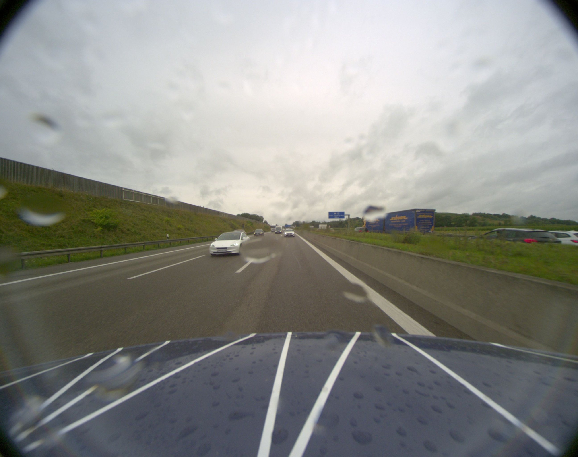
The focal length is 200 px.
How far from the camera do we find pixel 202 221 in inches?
1824

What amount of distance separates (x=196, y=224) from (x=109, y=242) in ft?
76.4

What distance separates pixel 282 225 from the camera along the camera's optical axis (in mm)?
72682

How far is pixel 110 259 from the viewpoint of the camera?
12986mm

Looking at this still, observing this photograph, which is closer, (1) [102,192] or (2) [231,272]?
(2) [231,272]

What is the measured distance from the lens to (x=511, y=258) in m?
4.05

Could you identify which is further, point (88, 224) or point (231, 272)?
point (88, 224)

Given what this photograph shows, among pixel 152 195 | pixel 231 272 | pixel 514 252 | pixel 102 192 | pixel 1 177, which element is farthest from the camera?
pixel 152 195

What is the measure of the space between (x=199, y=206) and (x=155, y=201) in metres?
18.1

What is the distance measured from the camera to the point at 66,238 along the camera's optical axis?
51.9 feet

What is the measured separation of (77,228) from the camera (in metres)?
17.4

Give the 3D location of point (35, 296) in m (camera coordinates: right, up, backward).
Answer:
(-7.18, -1.83, -5.71)

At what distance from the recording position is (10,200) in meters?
14.9

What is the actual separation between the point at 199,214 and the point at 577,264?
55.9 metres

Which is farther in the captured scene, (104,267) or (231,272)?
(104,267)

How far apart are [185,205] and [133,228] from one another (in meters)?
27.1

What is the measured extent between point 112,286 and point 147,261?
19.3 ft

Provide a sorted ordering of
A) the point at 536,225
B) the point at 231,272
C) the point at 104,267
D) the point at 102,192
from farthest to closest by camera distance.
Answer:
the point at 536,225
the point at 102,192
the point at 104,267
the point at 231,272

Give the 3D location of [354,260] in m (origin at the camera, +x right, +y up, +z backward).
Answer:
(2.50, -1.15, -7.93)

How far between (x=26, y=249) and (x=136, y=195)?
23.3 meters

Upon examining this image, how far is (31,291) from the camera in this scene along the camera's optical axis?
619 centimetres

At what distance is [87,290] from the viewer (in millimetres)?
6032

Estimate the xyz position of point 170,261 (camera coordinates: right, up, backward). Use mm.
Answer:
(-6761, -1722, -11414)
